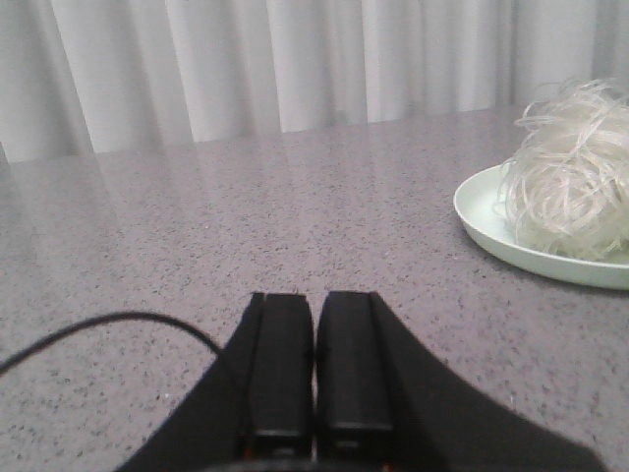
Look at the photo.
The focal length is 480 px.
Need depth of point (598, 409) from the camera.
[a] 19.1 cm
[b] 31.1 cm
[a] 19.1 cm
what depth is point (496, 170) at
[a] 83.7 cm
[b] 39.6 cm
[b] 39.6 cm
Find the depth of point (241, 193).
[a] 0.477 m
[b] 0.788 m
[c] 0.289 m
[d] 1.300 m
[a] 0.477 m
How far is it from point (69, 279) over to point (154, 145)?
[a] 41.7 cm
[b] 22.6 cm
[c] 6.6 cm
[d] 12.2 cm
[a] 41.7 cm
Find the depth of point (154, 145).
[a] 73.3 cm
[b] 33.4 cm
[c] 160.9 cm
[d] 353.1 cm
[a] 73.3 cm
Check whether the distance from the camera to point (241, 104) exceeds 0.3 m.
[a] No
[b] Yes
[b] Yes
